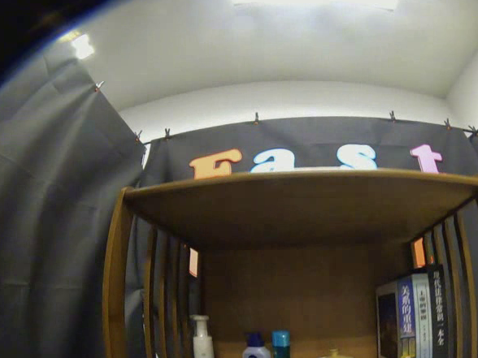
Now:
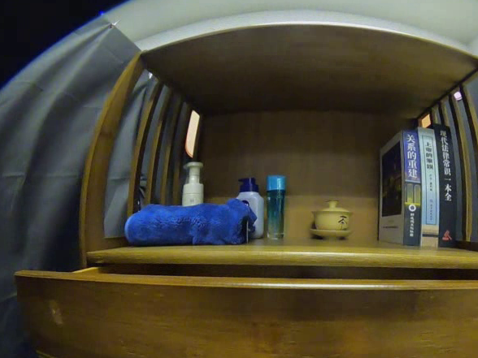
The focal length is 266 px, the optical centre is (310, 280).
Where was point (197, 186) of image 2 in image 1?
[206, 340]
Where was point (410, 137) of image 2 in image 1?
[404, 289]
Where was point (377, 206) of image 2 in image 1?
[376, 345]
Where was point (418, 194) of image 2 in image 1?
[412, 346]
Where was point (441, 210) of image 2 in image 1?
[434, 355]
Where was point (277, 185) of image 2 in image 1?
[283, 342]
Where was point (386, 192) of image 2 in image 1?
[383, 335]
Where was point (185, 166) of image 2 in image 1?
[192, 317]
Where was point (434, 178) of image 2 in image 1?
[427, 327]
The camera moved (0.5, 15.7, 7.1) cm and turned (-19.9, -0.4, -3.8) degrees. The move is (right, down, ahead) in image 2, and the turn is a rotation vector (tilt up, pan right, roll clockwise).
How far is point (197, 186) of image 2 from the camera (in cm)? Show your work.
Same point in image 1: (206, 340)
Lens distortion: too large to triangulate
Estimated depth ≈ 47.9 cm
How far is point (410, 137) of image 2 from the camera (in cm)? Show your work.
Same point in image 1: (404, 289)
Lens distortion: too large to triangulate
Estimated depth ≈ 38.4 cm
